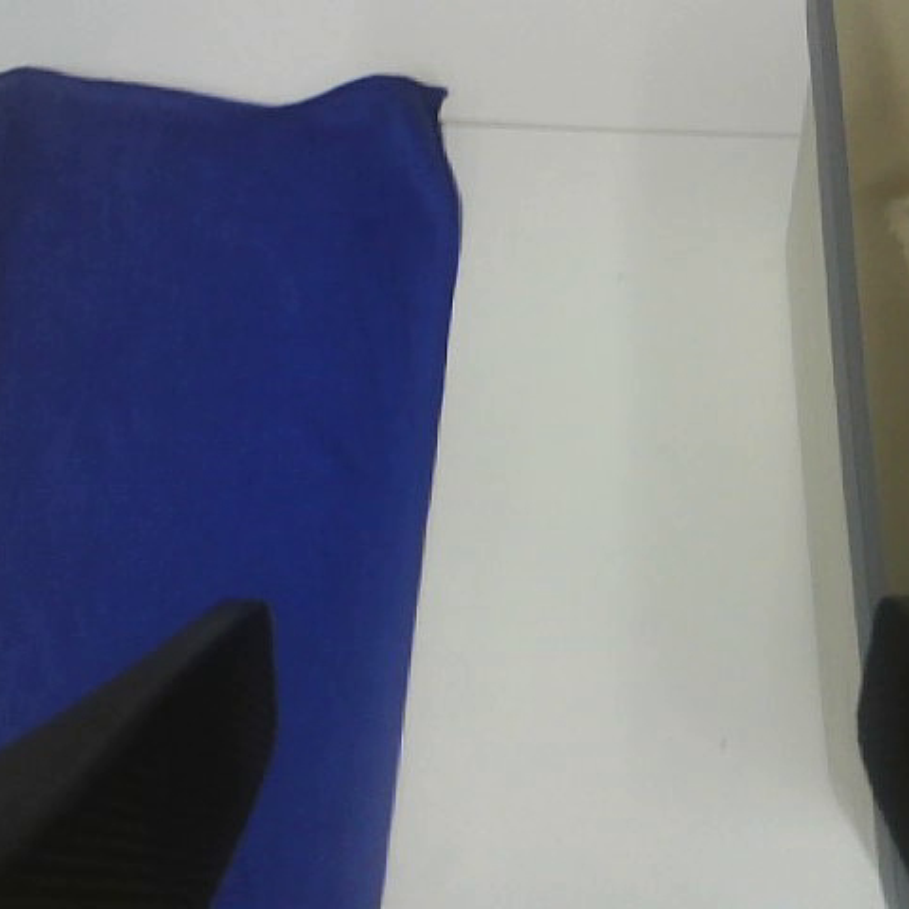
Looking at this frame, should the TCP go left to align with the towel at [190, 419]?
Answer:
Yep.
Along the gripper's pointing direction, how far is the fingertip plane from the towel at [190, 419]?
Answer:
0.370 metres.
